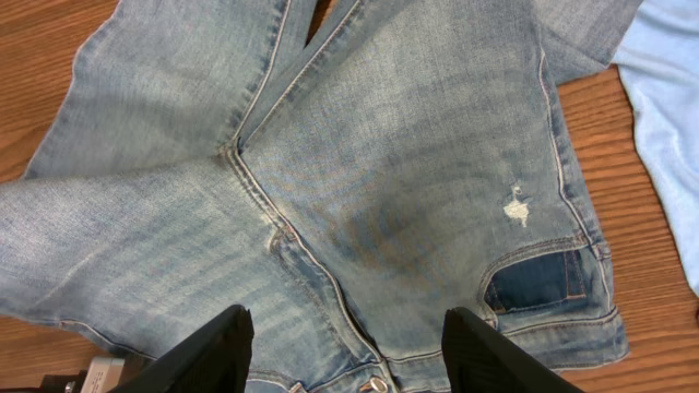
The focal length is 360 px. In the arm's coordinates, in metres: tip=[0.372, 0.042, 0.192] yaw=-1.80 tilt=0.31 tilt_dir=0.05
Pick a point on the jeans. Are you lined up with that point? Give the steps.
Jeans: at (329, 181)
Spot straight below the gripper: (368, 208)
Gap right in the image ~ -0.032 m
Gap up in the image ~ 0.021 m
Image right, in the arm's axes = (cos(yaw), sin(yaw)) = (cos(-1.80), sin(-1.80)) = (-0.227, -0.974)
Image up, in the arm's axes = (-sin(yaw), cos(yaw)) = (0.974, -0.227)
Move = gap right * image right + gap up * image up = -0.032 * (-0.227, -0.974) + 0.021 * (0.974, -0.227) = (0.028, 0.026) m
Goal = tip + move = (0.372, 0.042) + (0.028, 0.026) = (0.400, 0.068) m
Distance to move = sqrt(0.028**2 + 0.026**2) = 0.038 m
Lined up (within 0.02 m)? 0.038 >= 0.02, so no
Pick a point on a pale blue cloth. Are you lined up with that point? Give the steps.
Pale blue cloth: at (656, 56)
Spot straight below the gripper: (368, 208)
Gap right in the image ~ 0.200 m
Gap up in the image ~ 0.112 m
Image right, in the arm's axes = (cos(yaw), sin(yaw)) = (cos(-1.80), sin(-1.80)) = (-0.227, -0.974)
Image up, in the arm's axes = (-sin(yaw), cos(yaw)) = (0.974, -0.227)
Move = gap right * image right + gap up * image up = 0.200 * (-0.227, -0.974) + 0.112 * (0.974, -0.227) = (0.064, -0.220) m
Goal = tip + move = (0.372, 0.042) + (0.064, -0.220) = (0.436, -0.178) m
Distance to move = sqrt(0.064**2 + (-0.220)**2) = 0.229 m
Lined up (within 0.02 m)? 0.229 >= 0.02, so no
